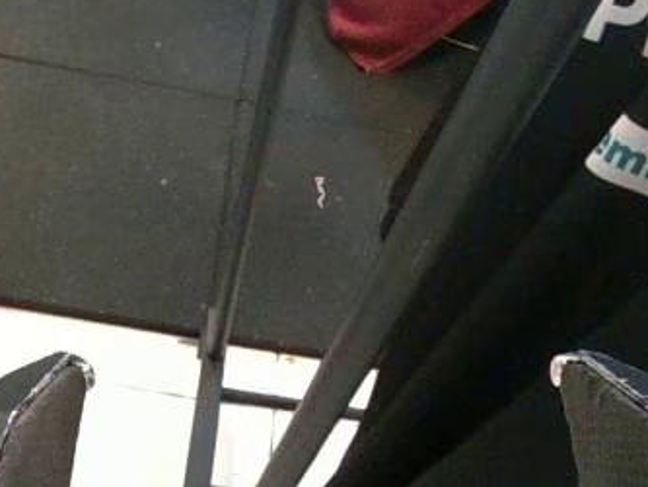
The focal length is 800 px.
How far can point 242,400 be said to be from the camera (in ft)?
2.518

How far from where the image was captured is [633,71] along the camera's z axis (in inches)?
13.85

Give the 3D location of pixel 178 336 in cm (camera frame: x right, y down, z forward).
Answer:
(-18.0, 11.4, 95.3)

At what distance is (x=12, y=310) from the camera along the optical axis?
0.918m

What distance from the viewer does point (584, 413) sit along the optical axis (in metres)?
0.107

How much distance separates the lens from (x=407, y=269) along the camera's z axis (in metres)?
0.257

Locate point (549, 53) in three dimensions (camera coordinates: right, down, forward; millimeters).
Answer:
(55, -46, 201)

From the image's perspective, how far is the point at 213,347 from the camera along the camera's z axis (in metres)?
0.765

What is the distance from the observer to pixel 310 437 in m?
0.326

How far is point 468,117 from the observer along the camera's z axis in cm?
21.9

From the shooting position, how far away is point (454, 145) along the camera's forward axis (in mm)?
225

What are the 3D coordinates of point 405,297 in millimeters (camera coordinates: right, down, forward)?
(27, 18, 266)
